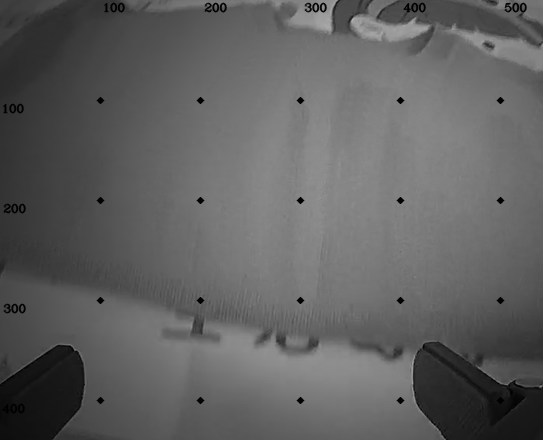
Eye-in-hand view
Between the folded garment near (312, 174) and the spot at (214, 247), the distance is 0.063m.
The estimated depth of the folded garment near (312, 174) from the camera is 0.273m.
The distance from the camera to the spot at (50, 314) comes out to 0.225m.
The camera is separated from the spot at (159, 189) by 0.262m.
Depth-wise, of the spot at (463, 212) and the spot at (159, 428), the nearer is the spot at (159, 428).
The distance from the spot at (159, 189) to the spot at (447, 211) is 0.134m.
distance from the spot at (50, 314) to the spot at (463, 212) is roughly 0.192m
